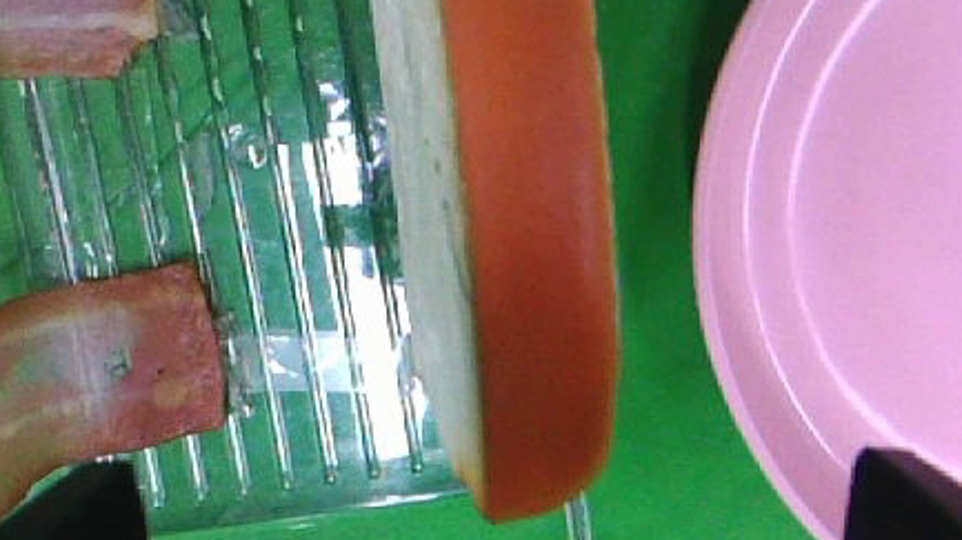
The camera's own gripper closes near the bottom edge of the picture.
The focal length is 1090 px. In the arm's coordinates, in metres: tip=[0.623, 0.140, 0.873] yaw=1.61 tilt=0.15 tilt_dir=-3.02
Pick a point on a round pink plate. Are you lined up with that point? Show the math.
Round pink plate: at (952, 203)
Where the gripper would land: (489, 467)
Gap right in the picture ~ 0.107 m
Gap up in the picture ~ 0.014 m
Picture right, in the arm's axes = (cos(yaw), sin(yaw)) = (cos(1.61), sin(1.61)) = (-0.039, 0.999)
Picture up, in the arm's axes = (-sin(yaw), cos(yaw)) = (-0.999, -0.039)
Move = gap right * picture right + gap up * picture up = 0.107 * (-0.039, 0.999) + 0.014 * (-0.999, -0.039) = (-0.018, 0.106) m
Goal = tip + move = (0.623, 0.140) + (-0.018, 0.106) = (0.605, 0.246) m
Distance to move = sqrt((-0.018)**2 + 0.106**2) = 0.108 m
Lined up (within 0.02 m)? 0.108 >= 0.02, so no
